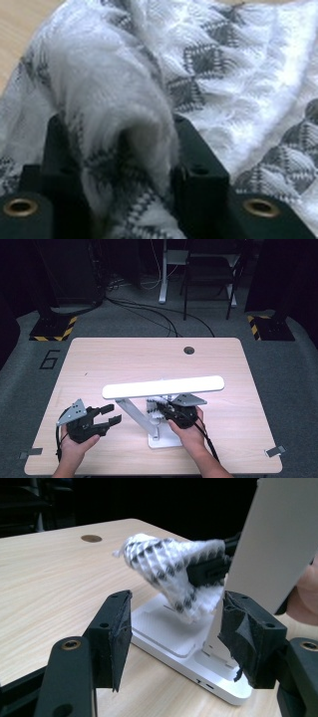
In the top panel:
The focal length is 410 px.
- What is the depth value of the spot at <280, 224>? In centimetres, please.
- 7.2 centimetres
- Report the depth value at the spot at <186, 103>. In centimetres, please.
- 11.7 centimetres
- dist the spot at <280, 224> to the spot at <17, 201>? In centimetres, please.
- 4.4 centimetres
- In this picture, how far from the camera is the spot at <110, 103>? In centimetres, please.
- 7.3 centimetres
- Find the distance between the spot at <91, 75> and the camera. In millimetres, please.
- 78 millimetres
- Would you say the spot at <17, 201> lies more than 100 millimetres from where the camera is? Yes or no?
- no
